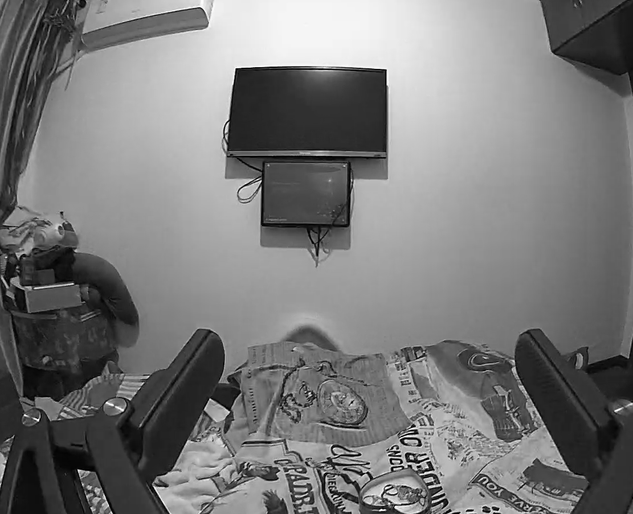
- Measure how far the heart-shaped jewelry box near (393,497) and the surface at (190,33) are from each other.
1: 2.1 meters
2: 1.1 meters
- 1
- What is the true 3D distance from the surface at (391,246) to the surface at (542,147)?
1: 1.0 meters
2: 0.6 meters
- 1
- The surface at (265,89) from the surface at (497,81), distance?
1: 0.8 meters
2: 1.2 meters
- 2
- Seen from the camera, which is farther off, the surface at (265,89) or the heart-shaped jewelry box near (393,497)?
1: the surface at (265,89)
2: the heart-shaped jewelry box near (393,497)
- 1
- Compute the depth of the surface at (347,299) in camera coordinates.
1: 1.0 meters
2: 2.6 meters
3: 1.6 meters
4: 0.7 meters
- 3
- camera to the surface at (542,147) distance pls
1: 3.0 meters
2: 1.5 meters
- 2
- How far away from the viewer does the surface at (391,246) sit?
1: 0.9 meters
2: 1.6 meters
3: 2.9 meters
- 2
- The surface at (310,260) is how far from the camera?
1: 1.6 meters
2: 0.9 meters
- 1
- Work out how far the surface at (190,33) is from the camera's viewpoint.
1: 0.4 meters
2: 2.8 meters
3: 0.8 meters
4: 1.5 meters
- 4
